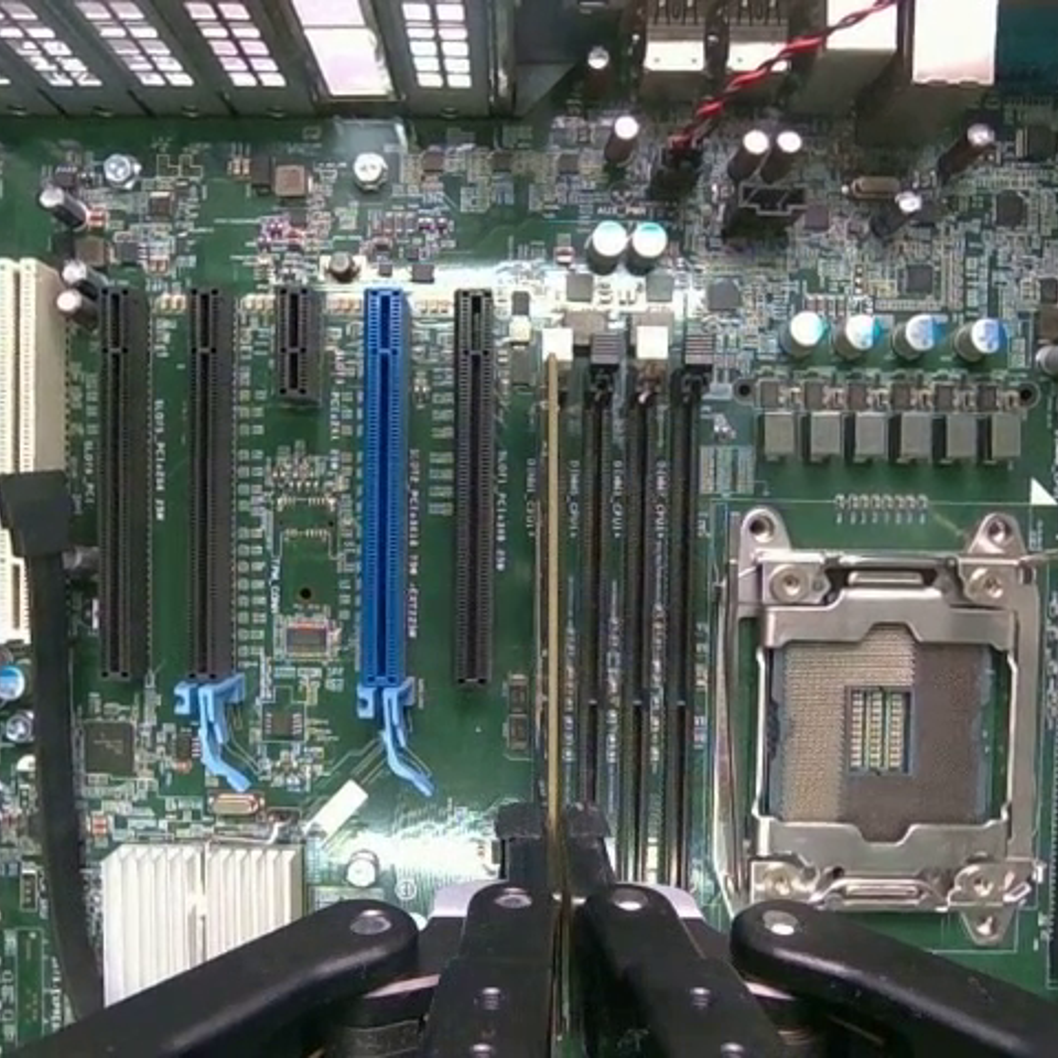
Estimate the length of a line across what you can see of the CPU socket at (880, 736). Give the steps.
True size ~ 8.3 cm
Endpoints: (876, 908), (886, 553)
Size in the image = sqrt((886 - 876)**2 + (908 - 553)**2) = 355 px
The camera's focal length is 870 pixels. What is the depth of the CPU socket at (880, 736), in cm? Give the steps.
Distance = focal length * true size / size in the image = 870 * 8.3 / 355 = 20.3 cm
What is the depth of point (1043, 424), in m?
0.204
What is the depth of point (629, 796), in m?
0.204
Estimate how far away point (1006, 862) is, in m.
0.202
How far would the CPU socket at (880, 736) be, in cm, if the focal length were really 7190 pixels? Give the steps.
Distance = focal length * true size / size in the image = 7190 * 8.3 / 355 = 168.1 cm
